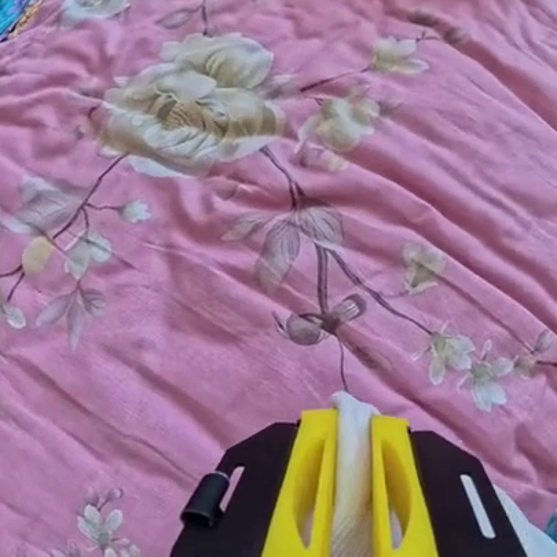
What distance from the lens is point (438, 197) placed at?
314mm

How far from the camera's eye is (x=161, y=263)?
1.099 ft

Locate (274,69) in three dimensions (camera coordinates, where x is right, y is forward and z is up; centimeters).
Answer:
(-1.2, 38.6, 21.5)

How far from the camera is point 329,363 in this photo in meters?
0.282

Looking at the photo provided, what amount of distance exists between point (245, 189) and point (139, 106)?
170mm

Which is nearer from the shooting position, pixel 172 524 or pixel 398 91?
pixel 172 524

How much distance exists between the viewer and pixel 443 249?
302mm

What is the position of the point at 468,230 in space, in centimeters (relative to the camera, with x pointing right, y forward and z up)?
(15.3, 30.3, 4.7)

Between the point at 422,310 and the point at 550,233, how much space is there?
0.143m

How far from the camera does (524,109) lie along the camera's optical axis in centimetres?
33.7

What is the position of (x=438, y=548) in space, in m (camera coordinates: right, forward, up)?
(0.031, 0.060, -0.053)

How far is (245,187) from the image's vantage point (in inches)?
13.40

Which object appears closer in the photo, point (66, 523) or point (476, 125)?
point (66, 523)

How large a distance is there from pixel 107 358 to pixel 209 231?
132 mm

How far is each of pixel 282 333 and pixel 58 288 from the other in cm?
21.6

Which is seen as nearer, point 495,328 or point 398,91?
point 495,328

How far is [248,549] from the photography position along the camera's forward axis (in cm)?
6.5

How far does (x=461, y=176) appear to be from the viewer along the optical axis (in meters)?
0.317

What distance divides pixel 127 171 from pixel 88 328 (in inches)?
5.99

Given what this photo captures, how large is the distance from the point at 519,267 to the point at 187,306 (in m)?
0.273

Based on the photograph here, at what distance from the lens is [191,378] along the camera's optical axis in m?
0.292
